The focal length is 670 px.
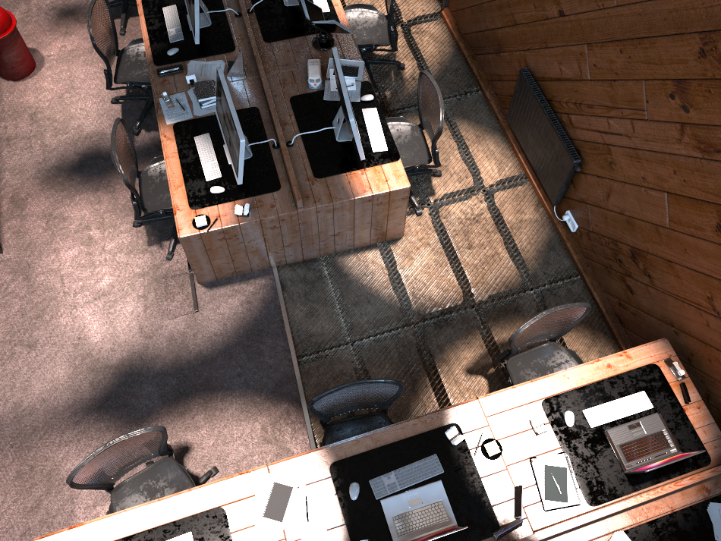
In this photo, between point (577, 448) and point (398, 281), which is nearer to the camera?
point (577, 448)

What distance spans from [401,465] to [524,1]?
372 centimetres

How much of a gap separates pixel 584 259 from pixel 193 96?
344cm

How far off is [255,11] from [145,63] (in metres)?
1.08

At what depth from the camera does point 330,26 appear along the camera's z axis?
543 cm

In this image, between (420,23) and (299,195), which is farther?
(420,23)

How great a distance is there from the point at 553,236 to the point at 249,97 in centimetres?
279

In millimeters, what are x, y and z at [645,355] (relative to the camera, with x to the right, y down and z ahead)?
(1878, 560, 4426)

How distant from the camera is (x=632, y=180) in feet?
15.0

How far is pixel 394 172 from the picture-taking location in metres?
5.10

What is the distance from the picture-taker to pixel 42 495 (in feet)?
15.3

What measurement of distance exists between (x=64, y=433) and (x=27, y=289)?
127 cm

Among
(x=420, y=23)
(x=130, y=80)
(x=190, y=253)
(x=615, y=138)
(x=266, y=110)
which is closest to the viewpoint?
(x=615, y=138)

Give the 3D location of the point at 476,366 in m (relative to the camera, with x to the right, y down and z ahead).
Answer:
(0.89, 0.74, 5.16)

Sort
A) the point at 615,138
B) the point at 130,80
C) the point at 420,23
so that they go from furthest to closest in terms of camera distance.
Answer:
1. the point at 420,23
2. the point at 130,80
3. the point at 615,138

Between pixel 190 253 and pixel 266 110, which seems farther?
pixel 266 110

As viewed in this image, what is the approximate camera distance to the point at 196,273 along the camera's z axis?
5.29 m

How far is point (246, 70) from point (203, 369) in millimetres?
2454

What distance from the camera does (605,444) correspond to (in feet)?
13.6

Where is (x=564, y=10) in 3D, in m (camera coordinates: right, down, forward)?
(1.47, -1.87, 4.83)

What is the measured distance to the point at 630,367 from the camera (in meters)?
4.39

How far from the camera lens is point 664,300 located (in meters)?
4.59

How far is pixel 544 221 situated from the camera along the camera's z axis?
5788 millimetres
